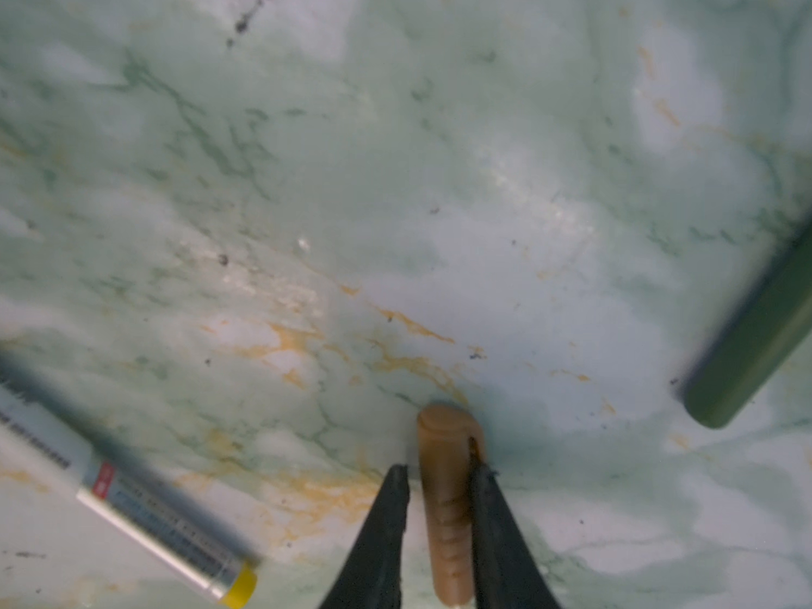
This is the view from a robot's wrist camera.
in-plane offset from the gripper's centerline to the tan cap near (445, 502) ... right: 0.3 cm, then down: 0.1 cm
